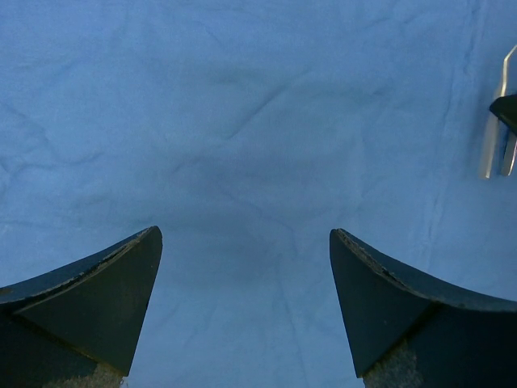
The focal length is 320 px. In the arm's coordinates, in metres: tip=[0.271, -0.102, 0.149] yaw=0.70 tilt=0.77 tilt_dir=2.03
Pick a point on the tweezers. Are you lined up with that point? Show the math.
Tweezers: at (493, 124)
Going straight down, the gripper lands at: (219, 195)
Error right in the image ≈ 0.279 m
Error up in the image ≈ 0.068 m
Image right, in the arm's axes = (cos(yaw), sin(yaw)) = (cos(0.70), sin(0.70)) = (0.765, 0.644)
Image up, in the arm's axes = (-sin(yaw), cos(yaw)) = (-0.644, 0.765)
Move = error right * image right + error up * image up = 0.279 * (0.765, 0.644) + 0.068 * (-0.644, 0.765) = (0.170, 0.232) m
Goal = tip + move = (0.271, -0.102) + (0.170, 0.232) = (0.441, 0.130) m
Length of the move = sqrt(0.170^2 + 0.232^2) = 0.288 m
Lined up (within 0.02 m)? 0.288 >= 0.02, so no
